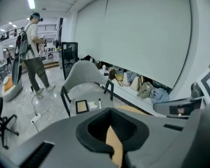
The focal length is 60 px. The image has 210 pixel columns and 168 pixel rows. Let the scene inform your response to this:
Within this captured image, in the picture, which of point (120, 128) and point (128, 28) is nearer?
point (120, 128)

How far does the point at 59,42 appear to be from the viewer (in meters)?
3.09

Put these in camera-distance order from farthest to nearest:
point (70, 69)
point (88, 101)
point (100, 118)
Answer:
point (70, 69), point (88, 101), point (100, 118)

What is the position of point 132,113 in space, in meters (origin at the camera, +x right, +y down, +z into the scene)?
(0.042, 0.046, 0.082)

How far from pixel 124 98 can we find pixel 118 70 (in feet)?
2.14

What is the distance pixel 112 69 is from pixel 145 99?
32.39 inches

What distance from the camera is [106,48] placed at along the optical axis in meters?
1.30

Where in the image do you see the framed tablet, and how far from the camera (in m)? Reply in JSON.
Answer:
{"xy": [81, 107], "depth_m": 0.536}

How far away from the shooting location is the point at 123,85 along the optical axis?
108.3 centimetres

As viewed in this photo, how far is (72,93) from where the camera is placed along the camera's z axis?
1.29m

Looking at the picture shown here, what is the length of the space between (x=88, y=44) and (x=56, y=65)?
2219 mm

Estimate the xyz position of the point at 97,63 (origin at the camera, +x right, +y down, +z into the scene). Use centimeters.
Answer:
(-20.8, -56.8, 159.7)

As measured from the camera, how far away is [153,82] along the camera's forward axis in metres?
1.13

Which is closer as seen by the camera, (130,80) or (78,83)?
(78,83)

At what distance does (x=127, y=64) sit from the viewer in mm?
1100

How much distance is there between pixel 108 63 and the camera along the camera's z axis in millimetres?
1502

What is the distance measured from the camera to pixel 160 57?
668 mm

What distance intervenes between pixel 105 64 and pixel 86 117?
1607 millimetres
